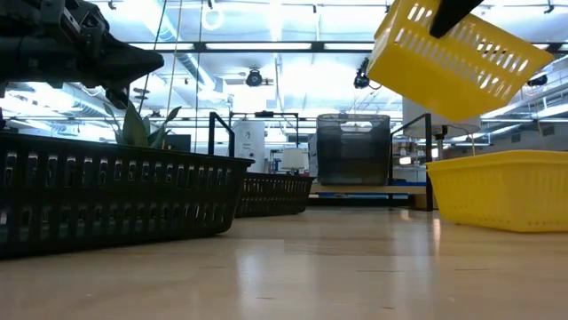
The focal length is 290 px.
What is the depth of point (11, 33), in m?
0.38
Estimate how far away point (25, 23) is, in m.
0.37
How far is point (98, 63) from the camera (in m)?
0.35
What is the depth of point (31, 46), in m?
0.35
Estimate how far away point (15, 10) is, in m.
0.36
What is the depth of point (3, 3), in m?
0.35
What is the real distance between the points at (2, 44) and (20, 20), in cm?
4.7
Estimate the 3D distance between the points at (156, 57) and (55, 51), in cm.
11.4
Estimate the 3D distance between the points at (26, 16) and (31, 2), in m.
0.02
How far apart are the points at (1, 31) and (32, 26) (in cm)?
3.5
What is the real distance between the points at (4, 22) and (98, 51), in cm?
12.8
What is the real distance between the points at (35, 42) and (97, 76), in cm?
7.0
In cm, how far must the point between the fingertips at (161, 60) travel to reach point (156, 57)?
1.0
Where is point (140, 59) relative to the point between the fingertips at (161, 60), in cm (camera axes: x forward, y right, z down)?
-1.8, -2.0, 0.4
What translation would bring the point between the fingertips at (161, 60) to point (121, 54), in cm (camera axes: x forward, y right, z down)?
-2.4, -4.3, 0.0
